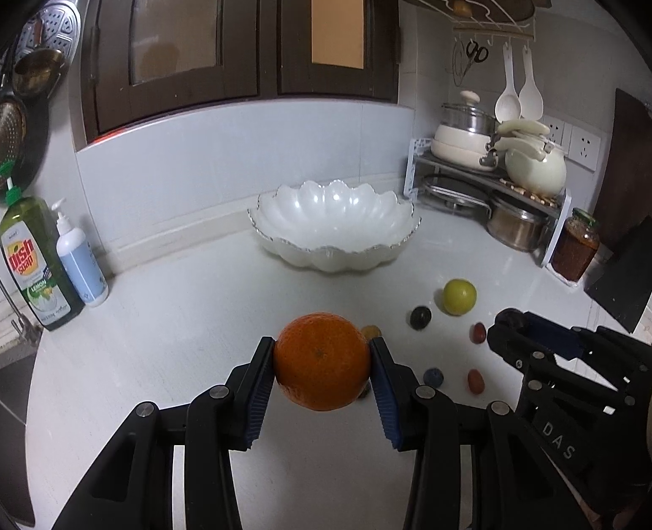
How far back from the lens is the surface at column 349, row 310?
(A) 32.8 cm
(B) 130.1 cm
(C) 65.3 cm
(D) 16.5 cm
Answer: A
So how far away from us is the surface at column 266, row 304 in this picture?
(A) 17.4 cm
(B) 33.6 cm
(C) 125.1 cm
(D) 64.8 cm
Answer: B
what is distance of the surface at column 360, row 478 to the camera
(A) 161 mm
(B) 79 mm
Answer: A
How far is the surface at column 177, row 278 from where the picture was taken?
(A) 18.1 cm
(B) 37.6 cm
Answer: B
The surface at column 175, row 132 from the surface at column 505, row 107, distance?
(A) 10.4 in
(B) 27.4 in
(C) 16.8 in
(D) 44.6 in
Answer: B
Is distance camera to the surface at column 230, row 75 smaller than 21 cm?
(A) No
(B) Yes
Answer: A
